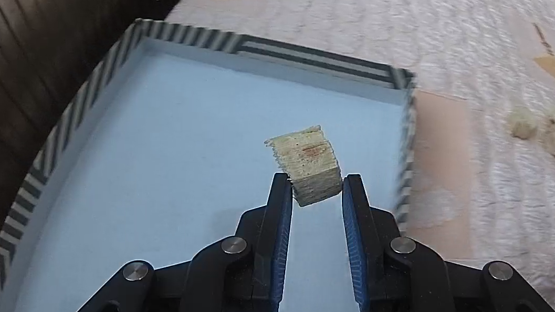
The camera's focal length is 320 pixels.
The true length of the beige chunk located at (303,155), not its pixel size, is 2.9 centimetres.
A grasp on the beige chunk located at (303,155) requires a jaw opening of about 2.0 centimetres.
